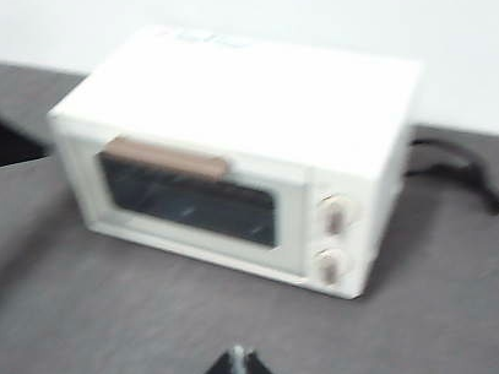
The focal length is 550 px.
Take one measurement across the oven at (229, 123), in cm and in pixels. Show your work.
True span ≈ 27.8 cm
Endpoints: (209, 261), (242, 38)
Span in pixels = √((242 - 209)² + (261 - 38)²) = 225 px
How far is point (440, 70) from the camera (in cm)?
81.9
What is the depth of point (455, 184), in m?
0.790
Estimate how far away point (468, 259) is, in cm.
69.5
